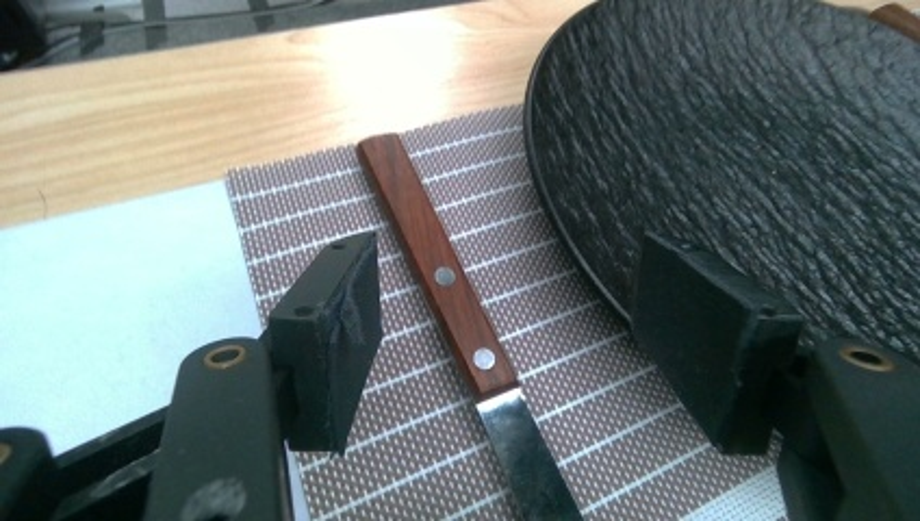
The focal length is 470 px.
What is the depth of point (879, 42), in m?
0.207
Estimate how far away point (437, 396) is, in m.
0.133
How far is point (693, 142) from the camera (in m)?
0.181
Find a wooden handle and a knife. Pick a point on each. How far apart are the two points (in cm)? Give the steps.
Wooden handle: pixel (385, 159), depth ≈ 16.1 cm
Knife: pixel (541, 493), depth ≈ 12.2 cm
Difference across the image ≈ 10.6 cm
Depth difference = 16.1 - 12.2 = 3.9 cm
Straight-line distance = √(difference across the image² + depth difference²) = √(10.6² + 3.9²) = 11.3 cm
